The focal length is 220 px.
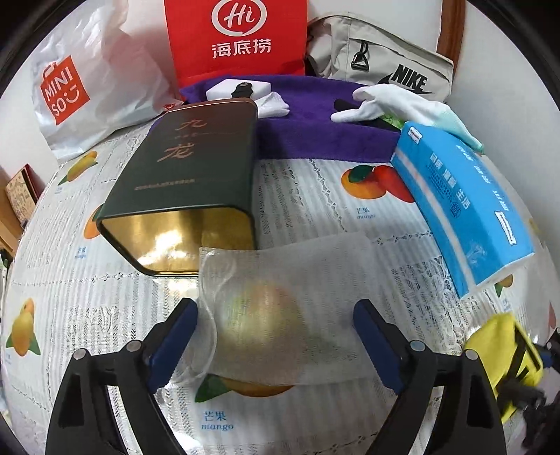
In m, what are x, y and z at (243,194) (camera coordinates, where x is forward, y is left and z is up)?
(0.083, 0.013, 0.019)

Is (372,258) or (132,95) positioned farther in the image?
(132,95)

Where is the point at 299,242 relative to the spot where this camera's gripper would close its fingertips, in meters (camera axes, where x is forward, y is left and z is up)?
(0.012, -0.016, 0.035)

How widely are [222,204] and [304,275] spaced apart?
7.2 centimetres

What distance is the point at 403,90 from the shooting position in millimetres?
166

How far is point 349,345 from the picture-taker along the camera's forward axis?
0.104 metres

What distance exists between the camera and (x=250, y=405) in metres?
0.085

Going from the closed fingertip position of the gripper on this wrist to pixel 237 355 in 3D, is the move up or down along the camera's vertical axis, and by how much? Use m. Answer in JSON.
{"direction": "down", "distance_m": 0.024}

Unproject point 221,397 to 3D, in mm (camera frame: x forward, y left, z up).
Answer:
(87, 28, -79)

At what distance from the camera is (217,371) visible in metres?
0.095

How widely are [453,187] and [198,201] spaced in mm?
167

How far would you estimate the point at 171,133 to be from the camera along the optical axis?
10.8 centimetres

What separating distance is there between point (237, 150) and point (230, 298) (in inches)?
3.15

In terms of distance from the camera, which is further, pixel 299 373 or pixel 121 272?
pixel 121 272

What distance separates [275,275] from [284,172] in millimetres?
97

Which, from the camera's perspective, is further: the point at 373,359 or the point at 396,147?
the point at 396,147

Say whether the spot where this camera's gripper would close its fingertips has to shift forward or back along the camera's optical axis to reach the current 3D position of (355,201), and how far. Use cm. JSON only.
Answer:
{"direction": "forward", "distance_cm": 3.5}

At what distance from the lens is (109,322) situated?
0.342 ft

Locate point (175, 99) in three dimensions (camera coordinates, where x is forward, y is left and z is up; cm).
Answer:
(28.8, 17.8, 25.5)

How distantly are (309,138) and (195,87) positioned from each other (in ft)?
0.680

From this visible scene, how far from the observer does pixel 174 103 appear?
284mm

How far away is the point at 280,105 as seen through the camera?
0.701 feet

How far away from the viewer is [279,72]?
0.943 feet

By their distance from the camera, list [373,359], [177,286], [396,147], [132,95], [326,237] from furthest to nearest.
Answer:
1. [132,95]
2. [396,147]
3. [326,237]
4. [177,286]
5. [373,359]

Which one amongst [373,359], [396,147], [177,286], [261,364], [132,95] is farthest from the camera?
[132,95]

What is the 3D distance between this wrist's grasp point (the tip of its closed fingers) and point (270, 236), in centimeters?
4.1

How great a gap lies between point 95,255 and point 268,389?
0.539 ft
